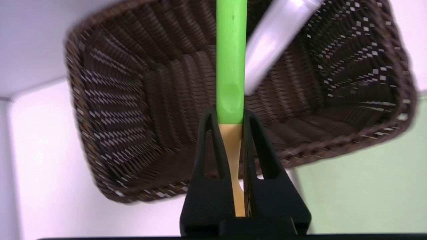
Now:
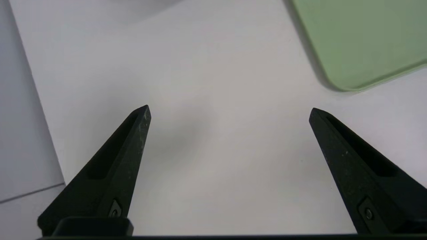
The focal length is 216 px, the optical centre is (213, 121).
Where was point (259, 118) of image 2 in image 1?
out of view
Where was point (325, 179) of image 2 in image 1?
out of view
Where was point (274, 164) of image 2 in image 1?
out of view
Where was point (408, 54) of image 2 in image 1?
out of view
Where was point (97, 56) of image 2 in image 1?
[94, 222]
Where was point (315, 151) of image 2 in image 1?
out of view
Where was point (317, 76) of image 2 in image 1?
out of view
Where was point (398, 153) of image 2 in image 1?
out of view
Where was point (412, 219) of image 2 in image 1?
on the gripper
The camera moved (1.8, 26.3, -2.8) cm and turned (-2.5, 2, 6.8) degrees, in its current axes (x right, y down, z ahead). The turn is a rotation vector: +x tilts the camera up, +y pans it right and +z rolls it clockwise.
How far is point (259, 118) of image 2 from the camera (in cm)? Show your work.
In image 1: out of view, so can't triangulate
Depth ≈ 29.8 cm
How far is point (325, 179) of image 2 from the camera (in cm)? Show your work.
In image 1: out of view, so can't triangulate
Depth ≈ 27.9 cm
